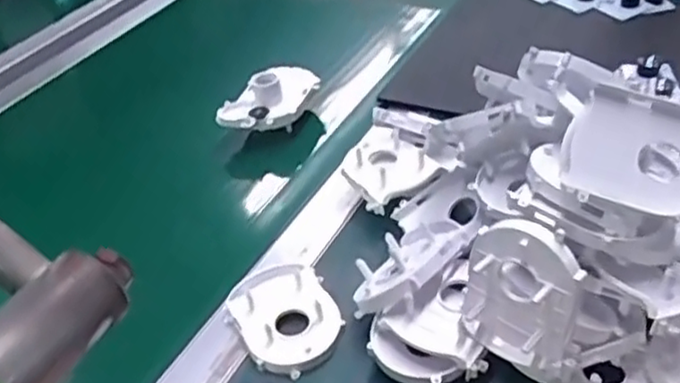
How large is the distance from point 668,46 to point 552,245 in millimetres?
594

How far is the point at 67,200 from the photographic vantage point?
41.17 inches

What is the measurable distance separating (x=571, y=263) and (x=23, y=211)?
2.926 ft

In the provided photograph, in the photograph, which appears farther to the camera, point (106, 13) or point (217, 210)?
point (217, 210)

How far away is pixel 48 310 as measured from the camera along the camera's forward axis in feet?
0.64

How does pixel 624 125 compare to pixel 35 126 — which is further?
pixel 35 126

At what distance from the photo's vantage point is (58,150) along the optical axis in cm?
101.9

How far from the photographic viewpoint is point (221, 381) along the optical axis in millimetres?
452

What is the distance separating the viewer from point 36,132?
1.00 m

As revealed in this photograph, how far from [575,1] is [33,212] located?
0.81 metres

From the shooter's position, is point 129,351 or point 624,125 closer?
point 624,125

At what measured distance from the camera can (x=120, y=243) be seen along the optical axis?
3.556 ft

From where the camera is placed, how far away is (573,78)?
0.46m

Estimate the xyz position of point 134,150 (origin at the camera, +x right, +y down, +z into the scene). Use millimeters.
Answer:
(-306, -61, 1032)

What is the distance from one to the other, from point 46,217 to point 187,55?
332 mm

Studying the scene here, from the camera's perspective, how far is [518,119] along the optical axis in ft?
1.43

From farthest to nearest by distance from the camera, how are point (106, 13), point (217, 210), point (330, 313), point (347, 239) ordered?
point (217, 210)
point (106, 13)
point (347, 239)
point (330, 313)

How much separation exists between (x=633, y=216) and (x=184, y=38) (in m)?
0.73

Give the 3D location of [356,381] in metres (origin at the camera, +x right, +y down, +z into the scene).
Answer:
(0.010, 0.119, 0.435)

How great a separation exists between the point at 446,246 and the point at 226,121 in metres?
0.27

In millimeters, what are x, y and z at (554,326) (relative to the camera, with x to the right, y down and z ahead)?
(117, 73, 377)

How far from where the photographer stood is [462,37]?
85.1 centimetres

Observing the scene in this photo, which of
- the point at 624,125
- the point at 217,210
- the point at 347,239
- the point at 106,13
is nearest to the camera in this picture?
the point at 624,125
